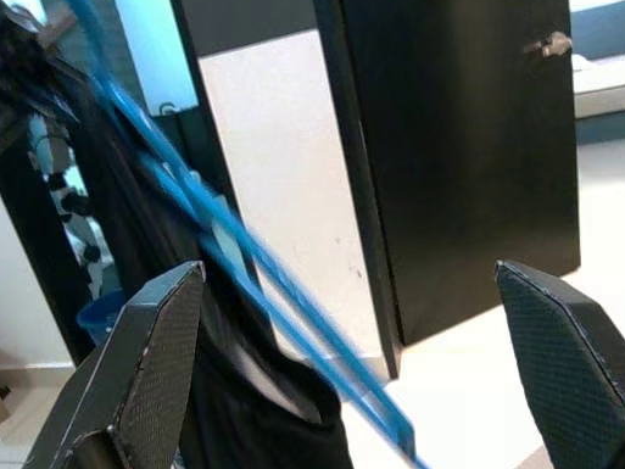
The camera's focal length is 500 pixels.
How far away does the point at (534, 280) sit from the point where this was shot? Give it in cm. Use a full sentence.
The point at (534, 280) appears at a camera distance of 9.8 cm.

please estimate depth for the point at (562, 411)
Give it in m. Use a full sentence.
The range from the camera to the point at (562, 411) is 0.086 m.

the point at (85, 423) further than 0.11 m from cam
no

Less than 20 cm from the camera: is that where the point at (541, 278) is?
yes

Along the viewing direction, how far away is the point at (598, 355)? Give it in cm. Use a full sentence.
The point at (598, 355) lies at roughly 7.8 cm from the camera.

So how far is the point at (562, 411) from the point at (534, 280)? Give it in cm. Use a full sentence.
The straight-line distance between the point at (562, 411) and the point at (534, 280) is 2.4 cm.

